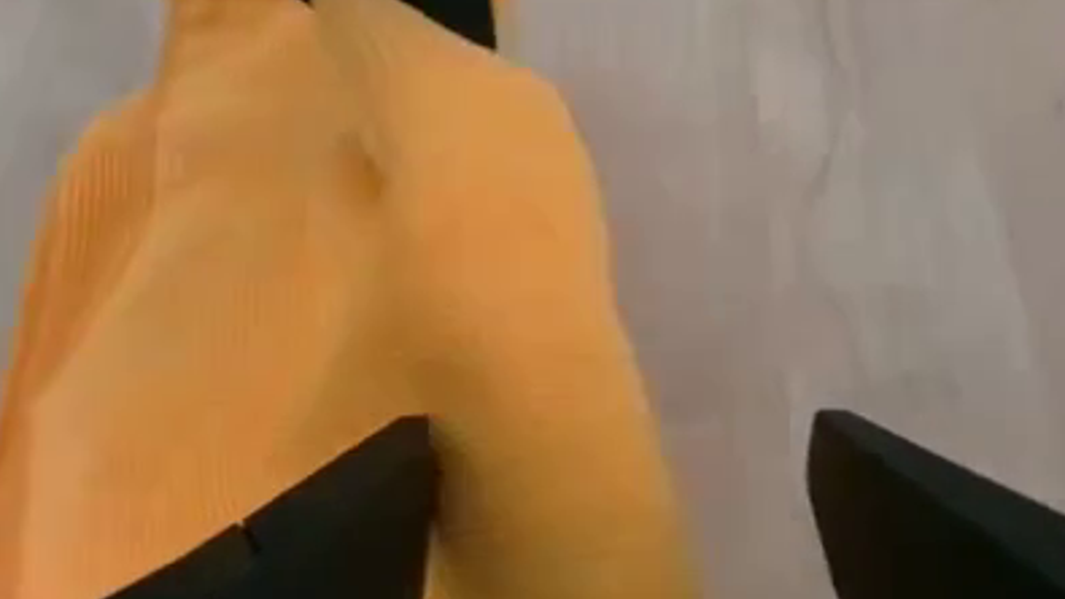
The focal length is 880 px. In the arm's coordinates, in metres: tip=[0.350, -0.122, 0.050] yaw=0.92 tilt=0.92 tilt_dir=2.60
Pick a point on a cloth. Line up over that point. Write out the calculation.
Cloth: at (475, 349)
Spot straight below the gripper: (620, 450)
Offset right in the picture: about -0.016 m
Offset up in the picture: about 0.010 m
Picture right, in the arm's axes = (cos(yaw), sin(yaw)) = (cos(0.92), sin(0.92)) = (0.606, 0.796)
Picture up, in the arm's axes = (-sin(yaw), cos(yaw)) = (-0.796, 0.606)
Move = offset right * picture right + offset up * picture up = -0.016 * (0.606, 0.796) + 0.010 * (-0.796, 0.606) = (-0.018, -0.007) m
Goal = tip + move = (0.350, -0.122) + (-0.018, -0.007) = (0.332, -0.129) m
Length of the move = sqrt((-0.018)^2 + (-0.007)^2) = 0.019 m
Lined up to begin with (within 0.02 m)? 0.019 < 0.02, so yes
